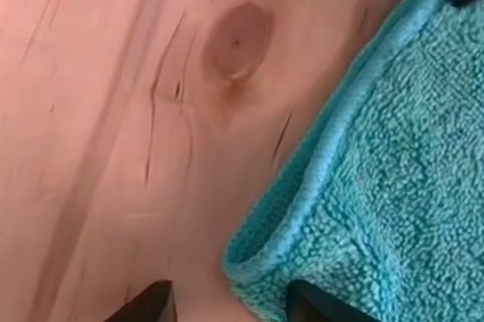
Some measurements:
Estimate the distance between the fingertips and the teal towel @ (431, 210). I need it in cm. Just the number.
6.4

